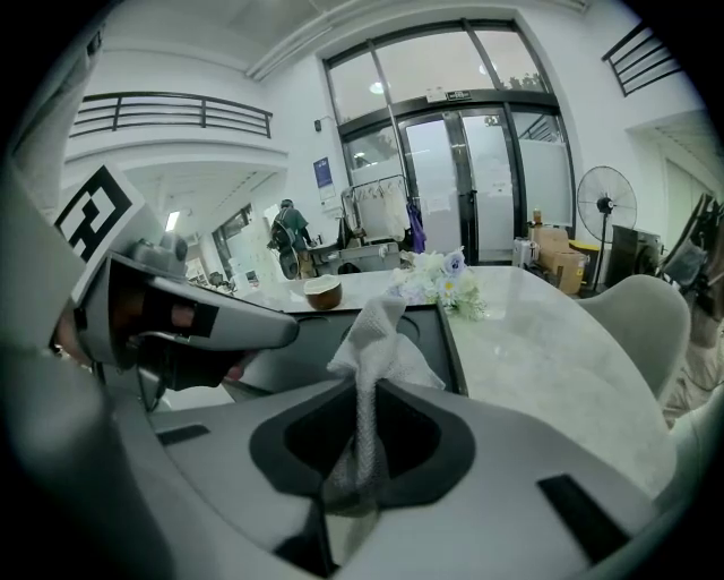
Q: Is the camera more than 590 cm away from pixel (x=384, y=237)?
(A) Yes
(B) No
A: B
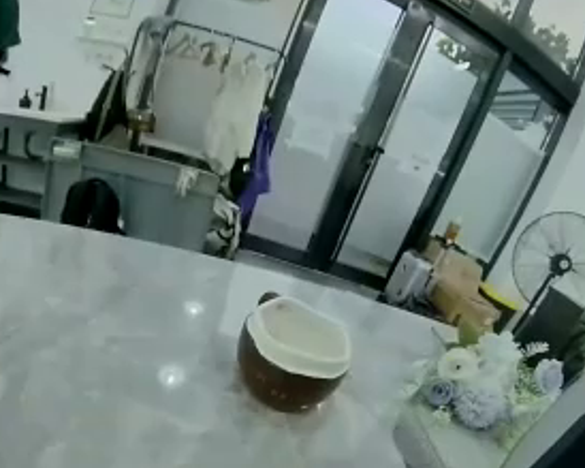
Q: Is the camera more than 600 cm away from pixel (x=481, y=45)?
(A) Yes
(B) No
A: B
